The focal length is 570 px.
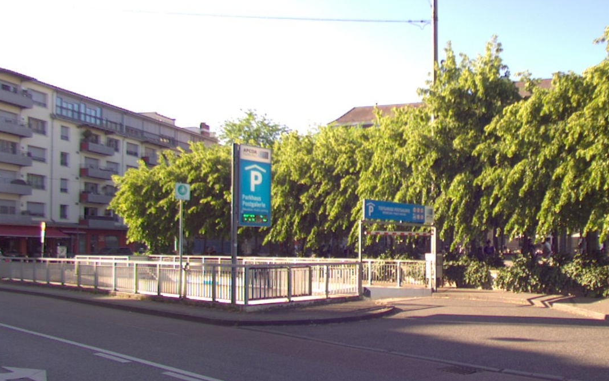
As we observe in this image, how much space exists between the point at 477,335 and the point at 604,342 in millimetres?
2194

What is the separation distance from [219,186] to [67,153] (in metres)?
39.8

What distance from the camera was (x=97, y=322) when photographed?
1309cm

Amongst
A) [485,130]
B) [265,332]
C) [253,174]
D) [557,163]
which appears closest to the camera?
[265,332]

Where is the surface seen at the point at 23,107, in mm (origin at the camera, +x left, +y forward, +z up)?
(27072, 60839, 7662)

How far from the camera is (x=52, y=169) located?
6506 cm

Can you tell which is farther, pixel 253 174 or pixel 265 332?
pixel 253 174

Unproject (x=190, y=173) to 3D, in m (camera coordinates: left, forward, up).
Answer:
(6.71, 35.84, 0.95)

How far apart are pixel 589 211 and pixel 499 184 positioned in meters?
2.85

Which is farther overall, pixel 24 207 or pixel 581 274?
pixel 24 207

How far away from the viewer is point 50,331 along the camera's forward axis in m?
11.5

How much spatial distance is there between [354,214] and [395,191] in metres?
2.34

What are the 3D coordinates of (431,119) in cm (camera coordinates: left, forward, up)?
(-483, 2139, 261)

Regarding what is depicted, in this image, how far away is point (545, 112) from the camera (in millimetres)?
15840

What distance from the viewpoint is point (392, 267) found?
24094mm

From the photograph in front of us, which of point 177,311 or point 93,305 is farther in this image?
point 93,305

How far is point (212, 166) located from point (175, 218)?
395 centimetres

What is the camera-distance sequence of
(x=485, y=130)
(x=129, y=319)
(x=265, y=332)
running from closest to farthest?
(x=265, y=332), (x=129, y=319), (x=485, y=130)

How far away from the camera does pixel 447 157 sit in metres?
19.3

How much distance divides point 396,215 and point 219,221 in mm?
17795

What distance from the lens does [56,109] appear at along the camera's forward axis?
217 ft

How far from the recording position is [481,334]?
401 inches

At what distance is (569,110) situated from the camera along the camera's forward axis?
16.4m
